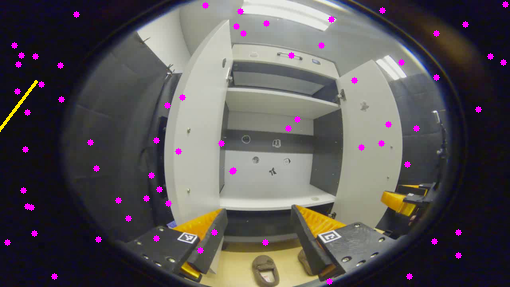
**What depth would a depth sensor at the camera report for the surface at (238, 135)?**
593 mm

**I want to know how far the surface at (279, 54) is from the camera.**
415 mm

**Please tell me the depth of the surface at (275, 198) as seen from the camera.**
445 mm

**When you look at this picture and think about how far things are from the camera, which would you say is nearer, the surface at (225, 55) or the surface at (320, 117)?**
the surface at (225, 55)

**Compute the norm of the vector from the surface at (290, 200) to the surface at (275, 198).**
58 mm

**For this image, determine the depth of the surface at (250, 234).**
429 mm

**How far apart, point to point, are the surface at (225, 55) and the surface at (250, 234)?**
766 mm

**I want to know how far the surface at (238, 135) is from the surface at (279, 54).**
476 mm

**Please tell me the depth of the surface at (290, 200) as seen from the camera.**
416 mm

